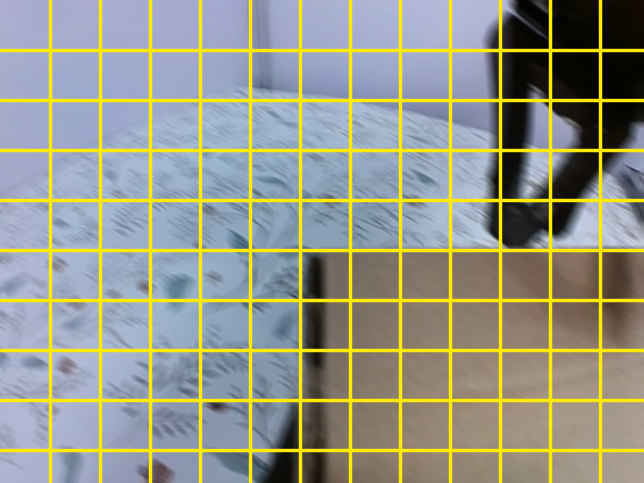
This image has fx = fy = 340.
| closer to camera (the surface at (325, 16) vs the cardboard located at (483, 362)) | the cardboard located at (483, 362) |
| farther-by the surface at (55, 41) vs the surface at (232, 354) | 13.9 cm |
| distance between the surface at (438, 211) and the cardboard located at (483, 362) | 25.7 cm |
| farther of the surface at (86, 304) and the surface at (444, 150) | the surface at (444, 150) |
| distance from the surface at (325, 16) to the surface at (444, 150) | 36.6 cm |
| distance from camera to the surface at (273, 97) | 57.9 cm |
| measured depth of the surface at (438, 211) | 28.5 cm |
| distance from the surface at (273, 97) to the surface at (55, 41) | 37.8 cm |
